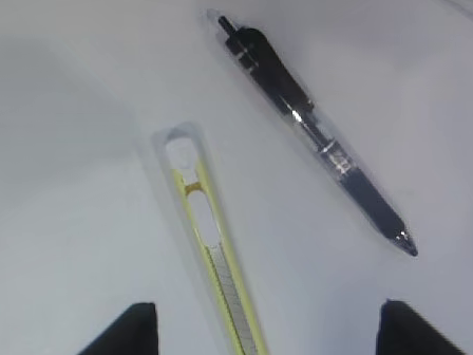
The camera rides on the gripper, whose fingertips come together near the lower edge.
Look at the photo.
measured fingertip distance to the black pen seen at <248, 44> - 14.9 cm
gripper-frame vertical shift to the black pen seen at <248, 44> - up by 5.5 cm
